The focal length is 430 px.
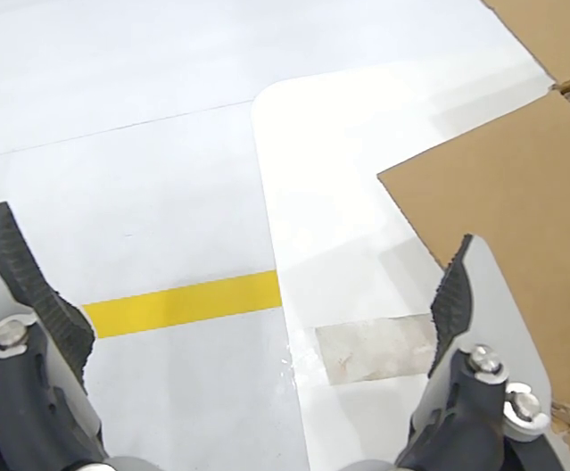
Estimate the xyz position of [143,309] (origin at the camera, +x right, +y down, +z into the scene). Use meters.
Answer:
(-0.359, 0.187, 1.059)

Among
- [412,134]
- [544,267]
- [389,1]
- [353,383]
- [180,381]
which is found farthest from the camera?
[389,1]

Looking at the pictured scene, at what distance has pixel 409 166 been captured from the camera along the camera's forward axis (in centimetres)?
25.3

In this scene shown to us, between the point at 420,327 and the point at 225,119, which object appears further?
the point at 225,119

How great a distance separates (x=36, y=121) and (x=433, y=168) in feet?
4.972

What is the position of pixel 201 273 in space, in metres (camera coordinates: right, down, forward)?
(-0.216, 0.098, 1.095)

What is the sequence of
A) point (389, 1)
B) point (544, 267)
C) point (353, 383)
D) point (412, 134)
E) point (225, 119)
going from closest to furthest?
1. point (544, 267)
2. point (353, 383)
3. point (412, 134)
4. point (225, 119)
5. point (389, 1)

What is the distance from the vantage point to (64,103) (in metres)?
1.410

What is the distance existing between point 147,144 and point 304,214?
40.75 inches

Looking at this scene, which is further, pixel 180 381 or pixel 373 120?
pixel 180 381

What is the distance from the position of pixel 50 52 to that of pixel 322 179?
162.0cm

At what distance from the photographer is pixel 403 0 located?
1578 millimetres

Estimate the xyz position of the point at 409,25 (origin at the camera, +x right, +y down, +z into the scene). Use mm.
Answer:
(442, -741, 1511)

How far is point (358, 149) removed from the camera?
448 mm

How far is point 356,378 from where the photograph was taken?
34.1 cm

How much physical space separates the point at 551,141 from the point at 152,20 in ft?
5.614

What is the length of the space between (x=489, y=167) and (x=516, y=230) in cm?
4.0

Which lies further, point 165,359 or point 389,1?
point 389,1

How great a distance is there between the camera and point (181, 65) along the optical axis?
147.0 cm

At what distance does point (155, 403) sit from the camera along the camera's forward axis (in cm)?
95.2

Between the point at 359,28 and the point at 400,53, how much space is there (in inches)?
7.35

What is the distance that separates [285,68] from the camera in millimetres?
1440

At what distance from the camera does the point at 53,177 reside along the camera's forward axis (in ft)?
4.136
